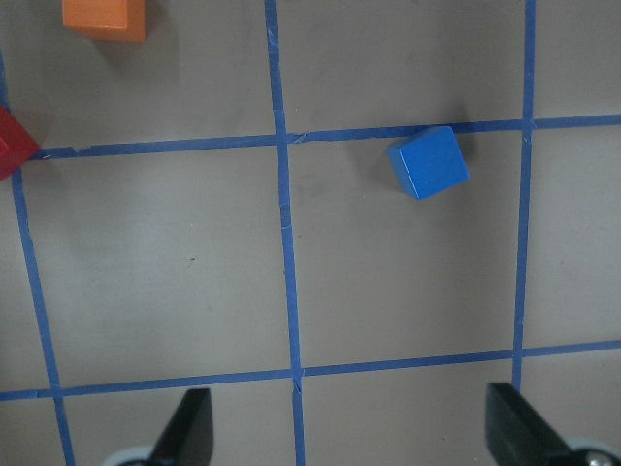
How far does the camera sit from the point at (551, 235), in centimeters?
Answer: Close to 45.7 cm.
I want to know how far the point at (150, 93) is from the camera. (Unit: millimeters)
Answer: The camera is 406 mm from the point at (150, 93).
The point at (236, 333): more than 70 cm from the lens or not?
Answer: No.
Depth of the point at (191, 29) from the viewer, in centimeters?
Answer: Looks like 39.7 cm.
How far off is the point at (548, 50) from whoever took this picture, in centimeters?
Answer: Estimated at 42.0 cm.
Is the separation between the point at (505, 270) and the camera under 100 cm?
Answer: Yes.
